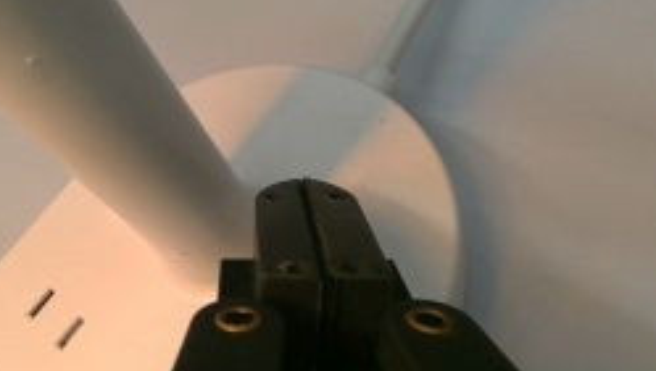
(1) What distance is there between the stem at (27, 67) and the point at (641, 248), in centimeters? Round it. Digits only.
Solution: 13
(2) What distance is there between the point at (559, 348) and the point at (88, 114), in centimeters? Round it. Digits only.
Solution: 11
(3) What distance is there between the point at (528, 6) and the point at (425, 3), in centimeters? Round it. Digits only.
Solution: 3
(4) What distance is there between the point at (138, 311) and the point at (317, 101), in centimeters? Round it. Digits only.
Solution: 7
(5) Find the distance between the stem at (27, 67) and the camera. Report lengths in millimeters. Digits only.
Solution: 67
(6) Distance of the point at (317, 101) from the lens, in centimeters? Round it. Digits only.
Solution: 14
